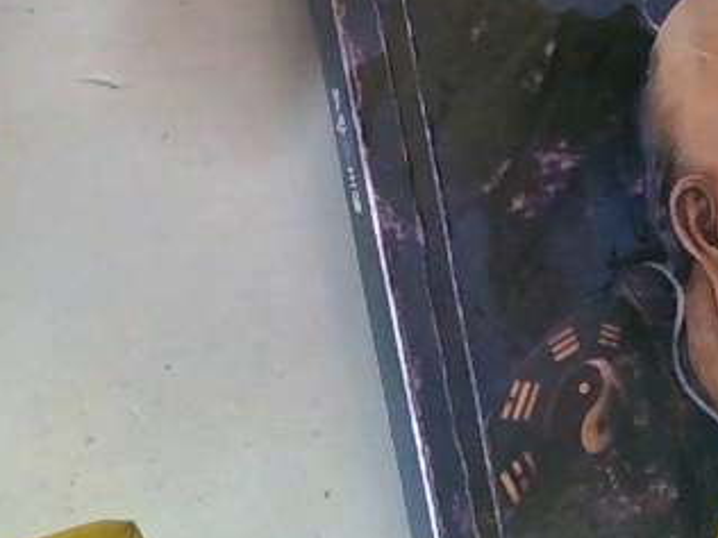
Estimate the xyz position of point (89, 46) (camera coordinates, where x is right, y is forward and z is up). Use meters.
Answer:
(-0.032, 0.107, 0.027)

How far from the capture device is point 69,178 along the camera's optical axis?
10.8cm

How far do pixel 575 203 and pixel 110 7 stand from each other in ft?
0.206

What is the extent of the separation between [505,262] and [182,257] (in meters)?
0.041

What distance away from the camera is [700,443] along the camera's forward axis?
122 millimetres

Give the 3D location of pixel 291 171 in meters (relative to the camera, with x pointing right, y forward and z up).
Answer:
(-0.008, 0.116, 0.013)

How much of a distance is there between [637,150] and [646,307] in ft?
0.069

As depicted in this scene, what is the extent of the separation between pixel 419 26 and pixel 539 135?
0.068 ft

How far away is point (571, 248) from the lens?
0.115 metres

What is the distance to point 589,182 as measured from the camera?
115 millimetres

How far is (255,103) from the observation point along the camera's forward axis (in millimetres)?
114

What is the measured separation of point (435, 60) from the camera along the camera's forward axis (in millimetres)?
109

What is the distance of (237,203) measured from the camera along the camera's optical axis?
0.114 meters

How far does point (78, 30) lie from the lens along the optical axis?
0.351 ft

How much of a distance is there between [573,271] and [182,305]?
0.164 feet

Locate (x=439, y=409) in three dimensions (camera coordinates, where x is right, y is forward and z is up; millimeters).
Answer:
(10, 114, -18)

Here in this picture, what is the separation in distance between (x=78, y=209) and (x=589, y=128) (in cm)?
6.5

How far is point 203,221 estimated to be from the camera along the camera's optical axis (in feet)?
0.371
